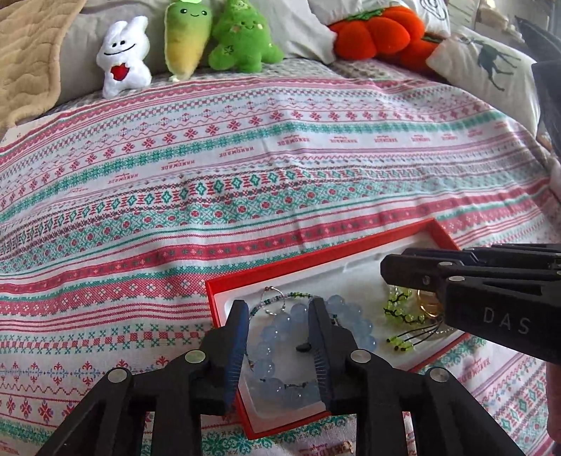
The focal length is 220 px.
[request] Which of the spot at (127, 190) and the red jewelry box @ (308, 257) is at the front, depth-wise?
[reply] The red jewelry box @ (308, 257) is in front.
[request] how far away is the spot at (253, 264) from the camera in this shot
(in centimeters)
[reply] Its depth is about 21 cm.
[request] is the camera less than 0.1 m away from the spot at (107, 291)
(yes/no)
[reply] no
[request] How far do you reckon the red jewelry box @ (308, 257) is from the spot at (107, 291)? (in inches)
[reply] About 6 in, straight-line.
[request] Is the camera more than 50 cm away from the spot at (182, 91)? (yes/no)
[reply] no
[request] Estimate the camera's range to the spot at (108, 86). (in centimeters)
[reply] Estimated at 39 cm.
